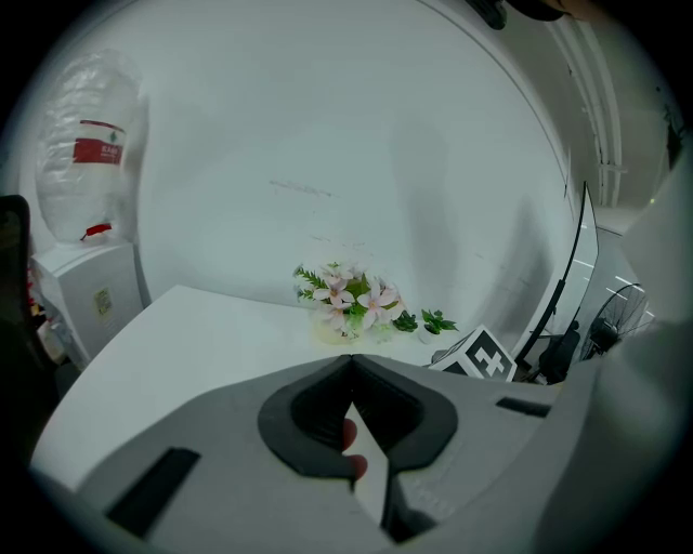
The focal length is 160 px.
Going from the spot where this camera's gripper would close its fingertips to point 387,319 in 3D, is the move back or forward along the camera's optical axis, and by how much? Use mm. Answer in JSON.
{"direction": "forward", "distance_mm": 159}

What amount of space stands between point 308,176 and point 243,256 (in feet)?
0.88

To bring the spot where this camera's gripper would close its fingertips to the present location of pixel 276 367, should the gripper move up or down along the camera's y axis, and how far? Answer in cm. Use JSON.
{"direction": "down", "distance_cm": 10.5}

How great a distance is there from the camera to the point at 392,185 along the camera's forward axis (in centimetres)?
42.2

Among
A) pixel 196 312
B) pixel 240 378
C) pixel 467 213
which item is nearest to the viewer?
pixel 240 378

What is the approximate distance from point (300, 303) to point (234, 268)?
213 millimetres

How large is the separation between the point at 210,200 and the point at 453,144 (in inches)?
29.56

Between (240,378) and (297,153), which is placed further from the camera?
(297,153)

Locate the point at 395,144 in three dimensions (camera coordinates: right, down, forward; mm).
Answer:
(134, -371, 377)

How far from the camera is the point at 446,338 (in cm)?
49.7

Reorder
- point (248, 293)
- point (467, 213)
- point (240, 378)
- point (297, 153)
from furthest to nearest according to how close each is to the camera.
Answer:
point (467, 213), point (248, 293), point (297, 153), point (240, 378)

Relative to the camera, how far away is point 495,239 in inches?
23.98

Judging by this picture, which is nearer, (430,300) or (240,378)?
(240,378)

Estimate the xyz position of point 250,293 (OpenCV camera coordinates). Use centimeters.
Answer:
(-28.2, 5.1, 43.2)

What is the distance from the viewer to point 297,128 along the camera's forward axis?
0.31 meters

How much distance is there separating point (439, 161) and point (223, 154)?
2.018 ft

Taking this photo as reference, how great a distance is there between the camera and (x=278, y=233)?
0.40m

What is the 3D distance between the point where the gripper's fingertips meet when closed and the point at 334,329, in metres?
0.22

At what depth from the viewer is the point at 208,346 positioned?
0.23 m

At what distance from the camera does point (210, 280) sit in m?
0.39

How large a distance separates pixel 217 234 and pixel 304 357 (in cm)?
37.7

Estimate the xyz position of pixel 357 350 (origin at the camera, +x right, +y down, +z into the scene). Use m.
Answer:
(0.022, 0.167, 0.349)

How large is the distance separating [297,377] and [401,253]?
0.49 meters

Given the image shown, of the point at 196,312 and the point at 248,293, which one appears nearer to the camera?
the point at 196,312

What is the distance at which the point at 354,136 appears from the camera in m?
0.35

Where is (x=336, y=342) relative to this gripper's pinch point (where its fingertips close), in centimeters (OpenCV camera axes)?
(-3.4, 9.0, 22.8)

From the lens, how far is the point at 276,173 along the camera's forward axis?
1.125ft
